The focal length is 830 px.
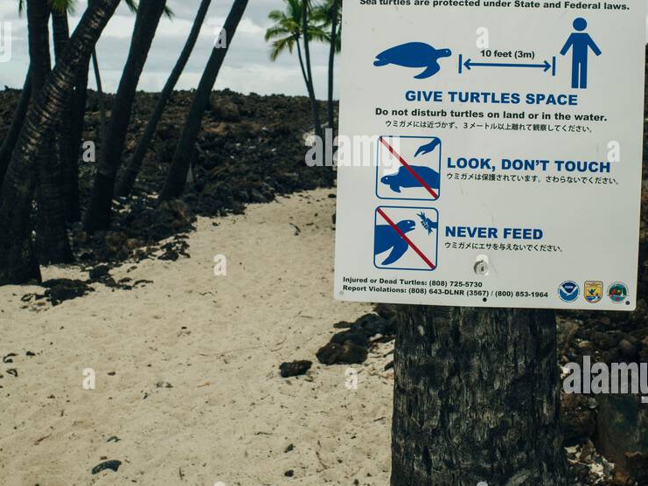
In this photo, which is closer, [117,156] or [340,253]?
[340,253]

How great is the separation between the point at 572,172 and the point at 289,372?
5891 millimetres

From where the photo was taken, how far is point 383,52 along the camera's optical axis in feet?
9.02

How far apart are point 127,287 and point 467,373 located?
31.6 feet

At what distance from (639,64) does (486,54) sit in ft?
1.66

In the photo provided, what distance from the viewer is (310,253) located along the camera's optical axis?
14.3 meters

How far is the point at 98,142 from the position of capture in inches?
1107

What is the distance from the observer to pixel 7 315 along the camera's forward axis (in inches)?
420

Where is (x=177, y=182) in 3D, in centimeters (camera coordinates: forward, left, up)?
(1762, 307, 129)

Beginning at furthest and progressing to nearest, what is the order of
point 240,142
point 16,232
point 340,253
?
point 240,142 > point 16,232 > point 340,253

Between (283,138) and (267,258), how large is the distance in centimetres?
1405

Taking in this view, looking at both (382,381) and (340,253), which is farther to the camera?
(382,381)

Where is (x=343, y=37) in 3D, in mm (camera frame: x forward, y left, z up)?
(2685, -63, 673)

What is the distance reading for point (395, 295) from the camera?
2.85 m

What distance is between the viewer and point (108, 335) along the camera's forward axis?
1000 cm

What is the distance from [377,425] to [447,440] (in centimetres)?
402

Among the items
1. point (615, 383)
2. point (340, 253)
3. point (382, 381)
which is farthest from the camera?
point (382, 381)

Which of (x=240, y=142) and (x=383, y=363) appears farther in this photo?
(x=240, y=142)

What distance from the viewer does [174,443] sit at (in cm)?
710

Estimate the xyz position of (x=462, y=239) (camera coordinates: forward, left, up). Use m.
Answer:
(2.80, -0.47, 0.01)

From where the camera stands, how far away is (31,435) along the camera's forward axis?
736 cm

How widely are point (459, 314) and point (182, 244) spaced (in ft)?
39.3

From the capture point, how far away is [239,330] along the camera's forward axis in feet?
33.3
